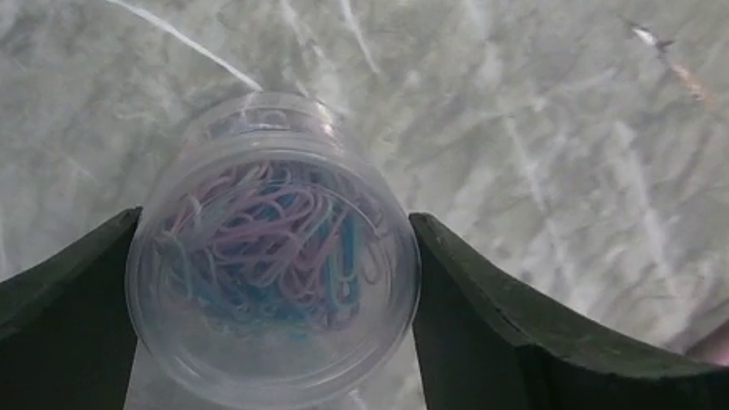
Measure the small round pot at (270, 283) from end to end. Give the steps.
Actual size ≈ 5.7 cm
Opposite edges: (153, 354), (373, 169)
Size in pixels = sqrt((373 - 153)^2 + (354 - 169)^2) = 287 px
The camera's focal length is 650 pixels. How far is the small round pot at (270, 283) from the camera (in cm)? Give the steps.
Distance = focal length * actual size / size in pixels = 650 * 5.7 / 287 = 12.9 cm
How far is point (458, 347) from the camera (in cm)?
10.1
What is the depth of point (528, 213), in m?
0.190
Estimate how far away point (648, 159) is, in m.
0.188
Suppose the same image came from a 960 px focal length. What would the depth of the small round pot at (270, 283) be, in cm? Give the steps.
Distance = focal length * actual size / size in pixels = 960 * 5.7 / 287 = 19.1 cm
